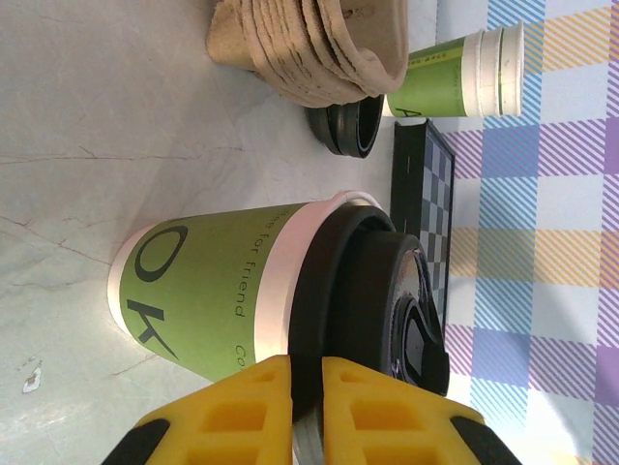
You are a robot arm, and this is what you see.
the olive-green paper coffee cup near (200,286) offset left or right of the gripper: 3.5cm left
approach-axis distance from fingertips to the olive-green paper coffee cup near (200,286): 3.8cm
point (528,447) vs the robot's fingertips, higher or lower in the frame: lower
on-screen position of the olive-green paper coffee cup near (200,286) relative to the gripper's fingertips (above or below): above
